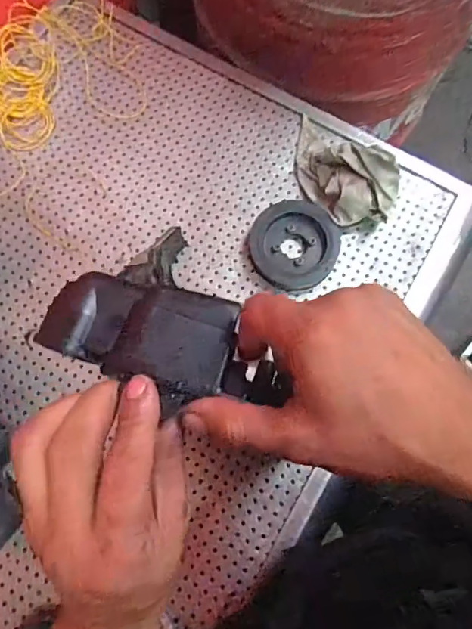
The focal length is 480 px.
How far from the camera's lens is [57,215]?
778mm

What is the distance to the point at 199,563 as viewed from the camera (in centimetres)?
66.2

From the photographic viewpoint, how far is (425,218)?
78.2 centimetres

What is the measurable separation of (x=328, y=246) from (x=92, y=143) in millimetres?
430

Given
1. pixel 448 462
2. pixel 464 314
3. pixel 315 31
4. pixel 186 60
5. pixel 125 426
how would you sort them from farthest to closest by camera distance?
pixel 464 314 → pixel 186 60 → pixel 315 31 → pixel 125 426 → pixel 448 462

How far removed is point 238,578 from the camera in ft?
2.132

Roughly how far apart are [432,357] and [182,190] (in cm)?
64.8

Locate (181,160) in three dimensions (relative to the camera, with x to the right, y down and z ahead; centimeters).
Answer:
(-9.2, -25.9, 81.3)

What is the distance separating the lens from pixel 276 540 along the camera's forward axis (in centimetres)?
65.7

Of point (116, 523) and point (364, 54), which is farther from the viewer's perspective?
point (364, 54)

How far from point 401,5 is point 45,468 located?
79.6cm

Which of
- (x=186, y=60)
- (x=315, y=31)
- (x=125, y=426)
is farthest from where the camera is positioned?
(x=186, y=60)

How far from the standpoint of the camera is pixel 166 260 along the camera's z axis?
725mm

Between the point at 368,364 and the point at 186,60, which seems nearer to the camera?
the point at 368,364

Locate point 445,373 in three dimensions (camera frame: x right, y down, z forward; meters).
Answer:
(0.095, 0.027, 0.220)

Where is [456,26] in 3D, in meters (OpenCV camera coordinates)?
(0.373, -0.488, 0.818)

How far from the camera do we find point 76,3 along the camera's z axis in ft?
2.776

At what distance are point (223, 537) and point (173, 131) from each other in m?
0.645

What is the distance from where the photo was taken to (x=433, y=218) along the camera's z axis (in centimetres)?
77.9

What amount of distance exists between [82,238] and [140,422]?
60.6 cm

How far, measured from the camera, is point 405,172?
81.2 centimetres

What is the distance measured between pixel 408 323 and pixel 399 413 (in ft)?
0.159

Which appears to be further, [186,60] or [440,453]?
[186,60]
